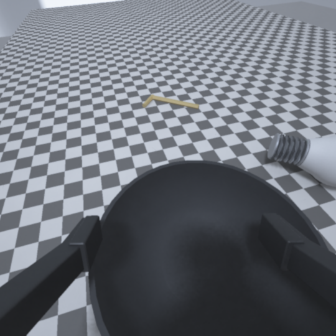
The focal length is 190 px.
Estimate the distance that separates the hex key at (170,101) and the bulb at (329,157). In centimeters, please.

19.6 cm

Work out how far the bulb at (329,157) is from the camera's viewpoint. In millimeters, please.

168 mm

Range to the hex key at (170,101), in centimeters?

28.5 cm

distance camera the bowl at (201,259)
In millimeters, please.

142 mm

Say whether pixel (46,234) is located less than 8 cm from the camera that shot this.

No

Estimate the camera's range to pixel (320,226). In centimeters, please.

16.5 cm

